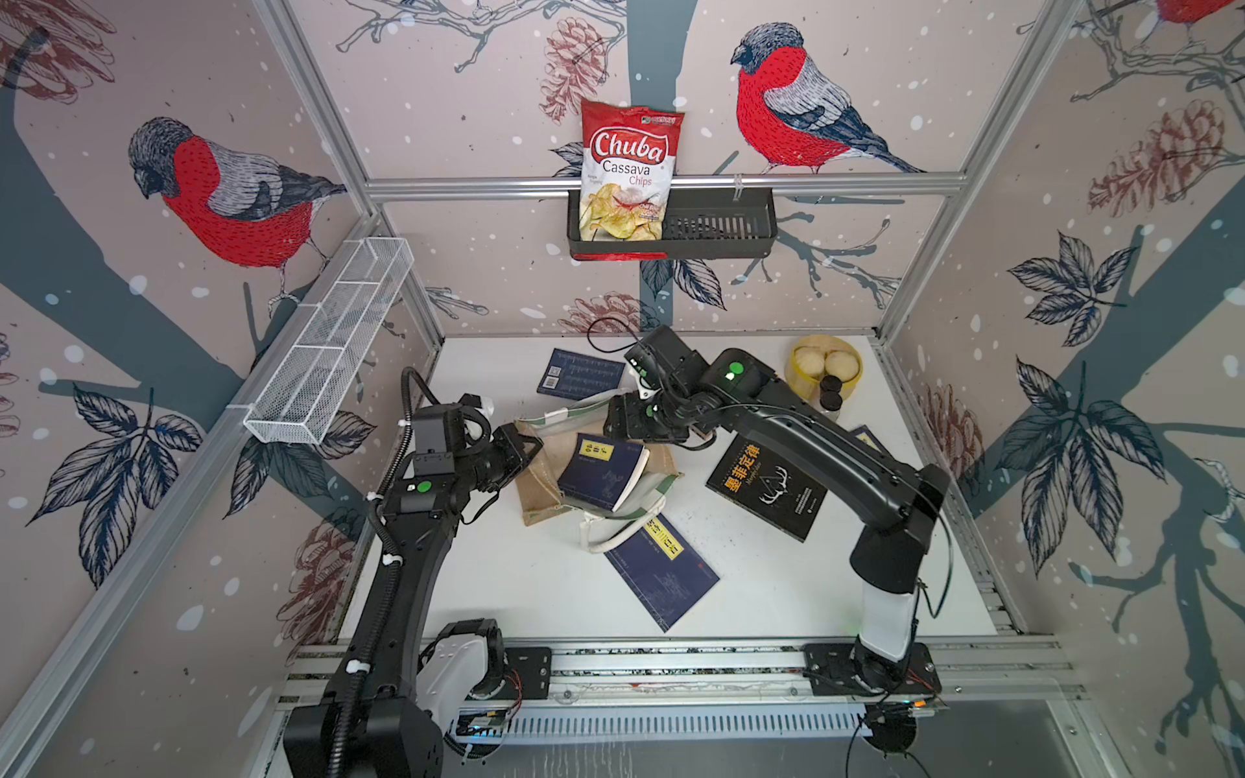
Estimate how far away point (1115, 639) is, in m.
0.674
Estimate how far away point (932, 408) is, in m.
1.089
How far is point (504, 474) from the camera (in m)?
0.693
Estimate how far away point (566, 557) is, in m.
0.876
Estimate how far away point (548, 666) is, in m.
0.748
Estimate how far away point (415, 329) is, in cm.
119.8
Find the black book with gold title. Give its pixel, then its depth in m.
(782, 495), 0.922 m
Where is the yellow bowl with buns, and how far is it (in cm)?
(814, 358), 109.3 cm
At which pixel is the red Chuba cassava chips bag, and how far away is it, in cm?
(628, 151), 83.9 cm
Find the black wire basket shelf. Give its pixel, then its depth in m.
(720, 223), 0.958 m
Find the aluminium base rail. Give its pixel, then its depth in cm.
(675, 679), 74.4 cm
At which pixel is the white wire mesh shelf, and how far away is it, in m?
(336, 318), 0.835 m
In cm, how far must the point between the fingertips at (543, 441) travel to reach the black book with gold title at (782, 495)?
47.7
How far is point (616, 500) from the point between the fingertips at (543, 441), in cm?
16.6
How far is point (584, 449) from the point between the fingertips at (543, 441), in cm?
18.5
